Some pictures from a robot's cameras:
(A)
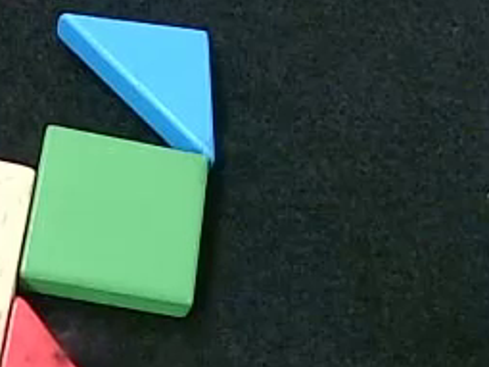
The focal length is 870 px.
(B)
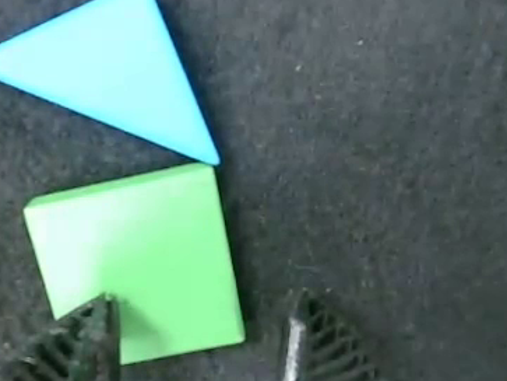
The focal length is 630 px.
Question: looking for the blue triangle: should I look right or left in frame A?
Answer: Left.

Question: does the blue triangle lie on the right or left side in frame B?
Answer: Left.

